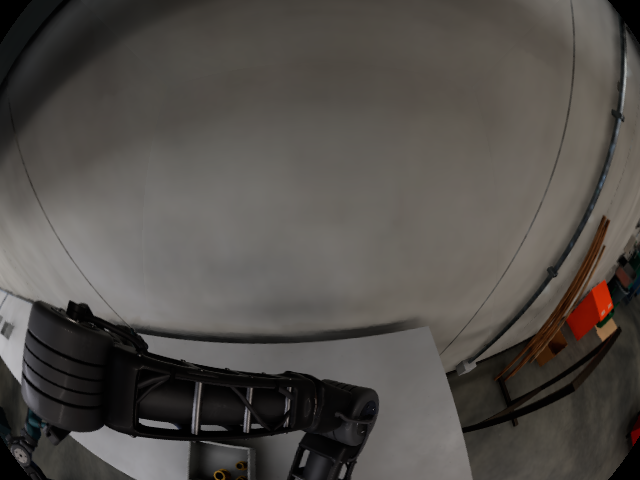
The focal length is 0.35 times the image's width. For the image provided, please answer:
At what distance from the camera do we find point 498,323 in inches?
33.81

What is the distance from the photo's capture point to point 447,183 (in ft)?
1.191

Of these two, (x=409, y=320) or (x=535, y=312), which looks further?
(x=535, y=312)

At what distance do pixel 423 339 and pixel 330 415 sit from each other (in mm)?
464

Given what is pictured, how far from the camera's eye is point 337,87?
10.24 inches

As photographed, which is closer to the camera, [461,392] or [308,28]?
[308,28]

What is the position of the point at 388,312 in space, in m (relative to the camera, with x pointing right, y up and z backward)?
(0.200, -0.212, -0.616)

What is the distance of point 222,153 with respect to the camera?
30.7cm

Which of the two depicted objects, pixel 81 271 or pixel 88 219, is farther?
pixel 81 271

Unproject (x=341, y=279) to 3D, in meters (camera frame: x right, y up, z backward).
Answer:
(0.049, -0.089, -0.504)

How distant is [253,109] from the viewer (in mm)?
271

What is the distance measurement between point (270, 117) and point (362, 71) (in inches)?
5.70

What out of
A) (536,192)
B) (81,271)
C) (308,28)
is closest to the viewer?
(308,28)

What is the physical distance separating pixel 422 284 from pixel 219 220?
50.5 centimetres

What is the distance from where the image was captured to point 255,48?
21.5cm

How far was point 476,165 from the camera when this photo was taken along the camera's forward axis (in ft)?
1.112

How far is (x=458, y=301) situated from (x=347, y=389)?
54.6 cm

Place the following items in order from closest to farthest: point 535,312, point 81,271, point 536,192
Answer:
point 536,192 → point 81,271 → point 535,312

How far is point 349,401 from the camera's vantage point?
0.816 feet

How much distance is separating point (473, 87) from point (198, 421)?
529 millimetres

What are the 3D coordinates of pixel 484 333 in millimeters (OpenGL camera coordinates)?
(873, -496, -906)

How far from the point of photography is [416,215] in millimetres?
405

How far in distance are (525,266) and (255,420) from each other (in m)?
0.897
